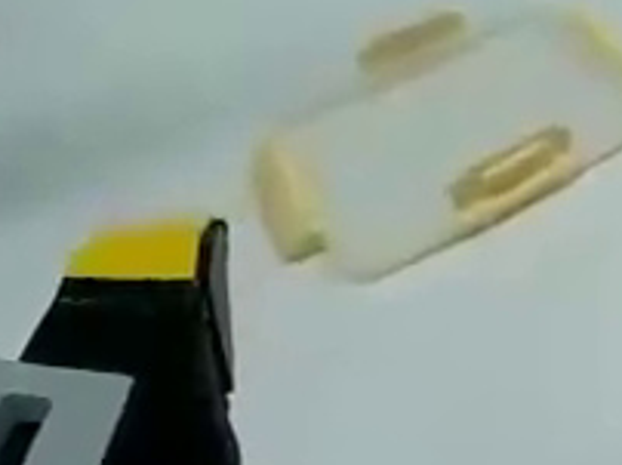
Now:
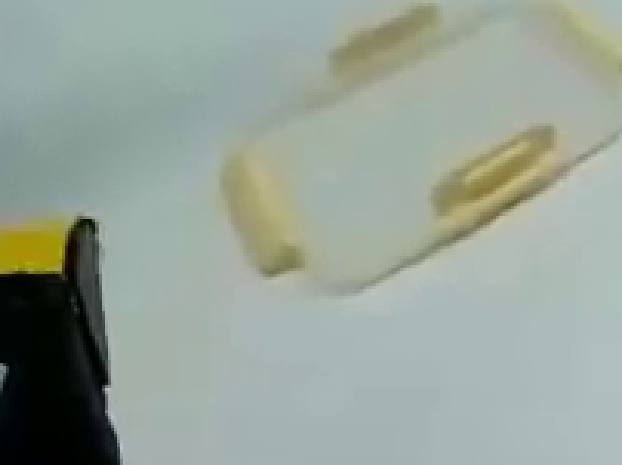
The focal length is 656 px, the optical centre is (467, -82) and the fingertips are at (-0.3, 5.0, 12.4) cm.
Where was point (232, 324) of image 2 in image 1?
[254, 308]
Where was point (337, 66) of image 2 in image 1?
[364, 66]
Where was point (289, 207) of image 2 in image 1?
[314, 198]
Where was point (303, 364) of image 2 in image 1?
[320, 348]
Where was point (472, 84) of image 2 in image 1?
[494, 88]
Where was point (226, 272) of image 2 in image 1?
[252, 259]
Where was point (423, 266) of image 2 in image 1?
[440, 258]
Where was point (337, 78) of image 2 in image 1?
[364, 78]
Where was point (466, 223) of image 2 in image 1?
[484, 218]
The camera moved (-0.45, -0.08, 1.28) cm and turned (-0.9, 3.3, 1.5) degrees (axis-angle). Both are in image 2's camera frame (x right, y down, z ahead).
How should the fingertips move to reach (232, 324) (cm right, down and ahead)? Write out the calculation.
Same point in image 1: (254, 308)
Lens distortion: too large to triangulate
Depth by eye ≈ 21.7 cm
Right of the camera ≈ -9.6 cm
Down from the camera ≈ 16.6 cm
Offset = (right, down, depth) − fingertips = (-9.6, 16.6, 21.7) − (-0.3, 5.0, 12.4) = (-9.3, 11.6, 9.3) cm
Would closing now pinch that exact spot? no
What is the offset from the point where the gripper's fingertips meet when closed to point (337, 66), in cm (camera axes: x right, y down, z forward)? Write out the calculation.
Same point in image 1: (364, 66)
Lens distortion: small
Corrected for the turn = (364, 66) rotated by (0.9, -3.3, -1.5) degrees = (329, 60)
Shift in x = 329 − 337 = -8 px, too small to triangulate
Depth by eye ≈ 31.8 cm
Right of the camera ≈ -6.5 cm
Down from the camera ≈ 7.4 cm
Offset = (right, down, depth) − fingertips = (-6.5, 7.4, 31.8) − (-0.3, 5.0, 12.4) = (-6.2, 2.4, 19.4) cm
Would closing now pinch that exact spot? no
